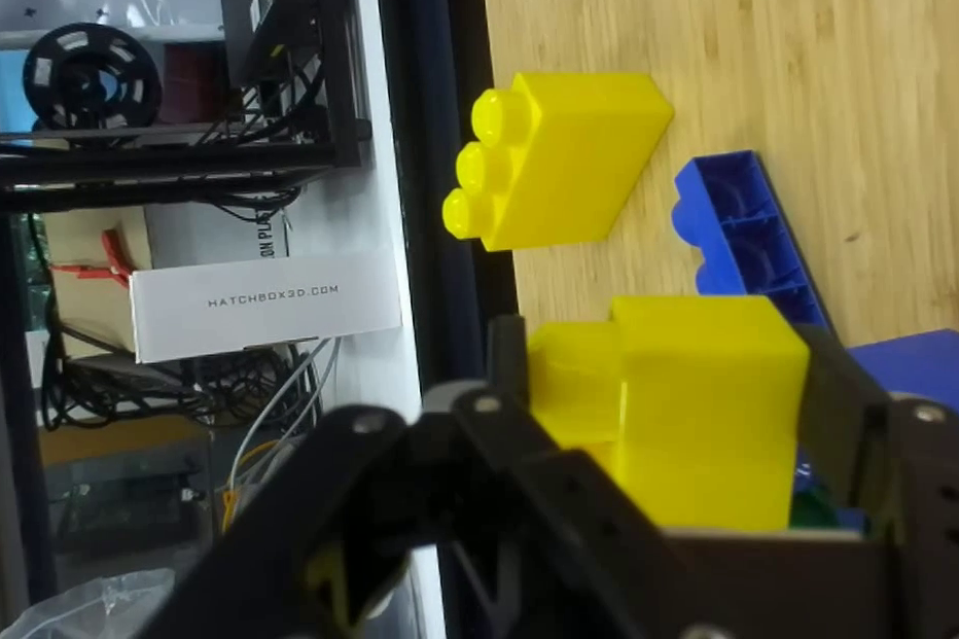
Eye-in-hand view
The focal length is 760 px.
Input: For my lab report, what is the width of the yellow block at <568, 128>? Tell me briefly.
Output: Probably around 103 millimetres.
